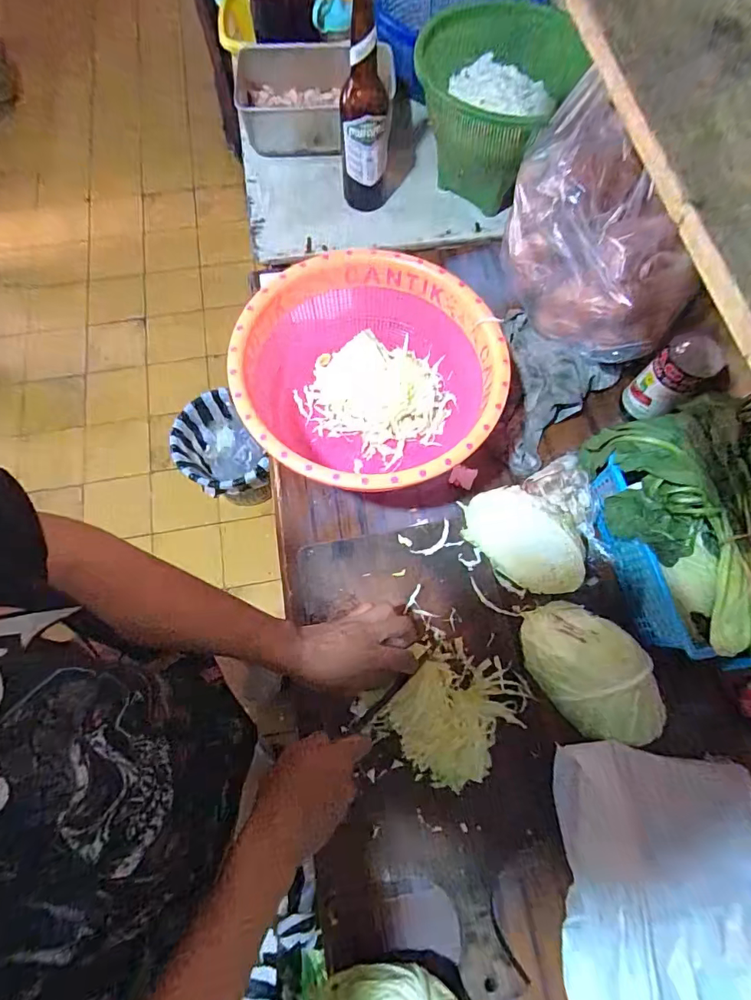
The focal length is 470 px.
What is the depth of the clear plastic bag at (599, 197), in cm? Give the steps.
Endpoints: (537, 134), (648, 356)
Actual span ≈ 33.7 cm
Apparent span = √((648 − 537)² + (356 − 134)²) = 248 px
Distance = focal length × actual span / apparent span = 470 × 33.7 / 248 = 63.9 cm
